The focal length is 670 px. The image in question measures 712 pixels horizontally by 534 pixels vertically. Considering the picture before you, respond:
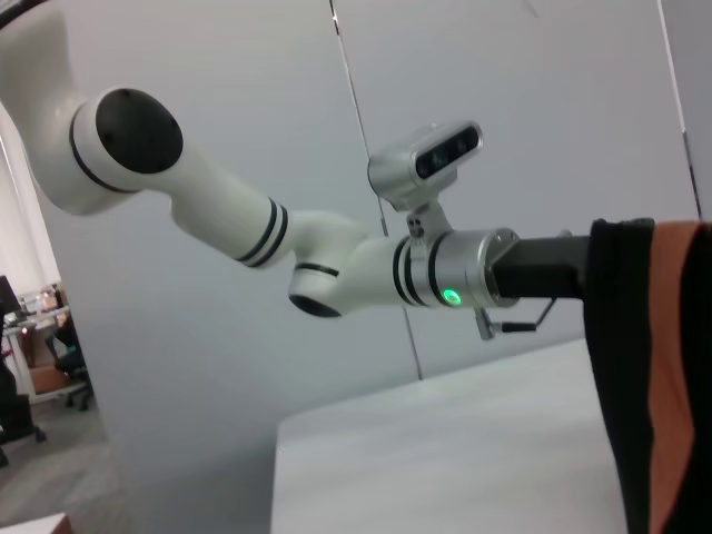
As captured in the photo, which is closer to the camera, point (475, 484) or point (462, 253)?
point (462, 253)

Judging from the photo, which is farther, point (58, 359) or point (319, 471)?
point (58, 359)

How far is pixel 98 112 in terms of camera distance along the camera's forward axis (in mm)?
429

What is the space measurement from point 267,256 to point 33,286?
447.6 cm

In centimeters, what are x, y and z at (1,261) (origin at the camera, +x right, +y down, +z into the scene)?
(-230.6, -4.2, 433.7)

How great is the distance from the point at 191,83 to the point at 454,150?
45.0 centimetres

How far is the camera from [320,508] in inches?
22.27

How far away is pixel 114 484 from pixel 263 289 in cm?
226.0

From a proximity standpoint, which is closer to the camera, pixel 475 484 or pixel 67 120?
pixel 67 120

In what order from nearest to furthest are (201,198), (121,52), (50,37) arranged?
(50,37) < (201,198) < (121,52)

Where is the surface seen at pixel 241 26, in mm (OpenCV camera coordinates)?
(-144, -287, 803)

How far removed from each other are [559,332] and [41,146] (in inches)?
25.93

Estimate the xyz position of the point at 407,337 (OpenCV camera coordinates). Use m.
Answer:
(0.056, 0.088, 0.855)

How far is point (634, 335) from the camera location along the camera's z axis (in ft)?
0.94

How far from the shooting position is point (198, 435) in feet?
2.74

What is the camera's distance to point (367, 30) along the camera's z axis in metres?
0.82

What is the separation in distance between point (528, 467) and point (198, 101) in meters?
0.55

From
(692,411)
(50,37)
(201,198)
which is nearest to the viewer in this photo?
(692,411)

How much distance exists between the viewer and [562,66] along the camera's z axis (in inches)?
33.30

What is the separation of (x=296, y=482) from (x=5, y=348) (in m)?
4.18

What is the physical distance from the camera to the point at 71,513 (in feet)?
8.29

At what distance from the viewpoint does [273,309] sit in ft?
2.72

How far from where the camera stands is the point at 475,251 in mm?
466
